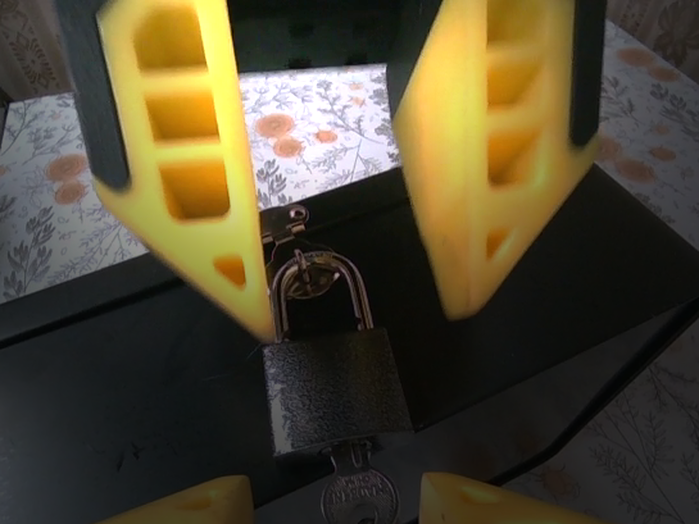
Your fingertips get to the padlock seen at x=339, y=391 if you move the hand one millimetre right, seven millimetres up and twenty-five millimetres forward.
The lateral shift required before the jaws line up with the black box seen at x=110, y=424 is fifty-seven millimetres left.
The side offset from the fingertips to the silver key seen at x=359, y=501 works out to five millimetres right.
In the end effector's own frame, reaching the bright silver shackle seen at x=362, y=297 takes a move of eight millimetres right, sixteen millimetres up and fifty-five millimetres forward.
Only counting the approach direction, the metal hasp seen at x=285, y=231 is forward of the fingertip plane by eighty-four millimetres.
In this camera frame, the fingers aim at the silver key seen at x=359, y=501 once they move down.
